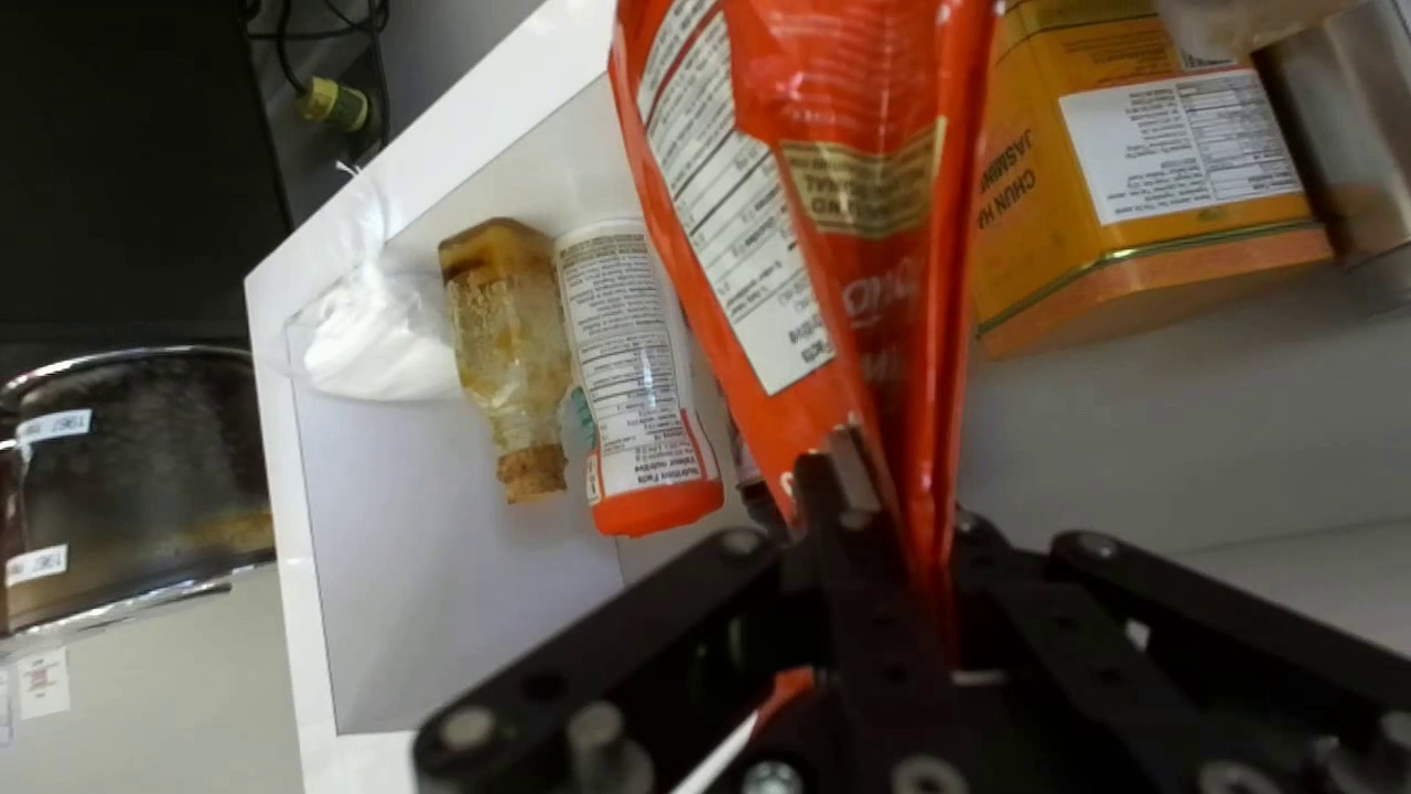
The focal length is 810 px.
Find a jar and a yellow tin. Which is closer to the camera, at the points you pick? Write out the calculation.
Jar: at (637, 375), depth ≈ 36.2 cm
Yellow tin: at (1112, 199), depth ≈ 25.2 cm
Compare the depths: 25.2 < 36.2
Closer: yellow tin
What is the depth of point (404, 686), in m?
0.402
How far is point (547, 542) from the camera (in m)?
0.485
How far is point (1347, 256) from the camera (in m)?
0.258
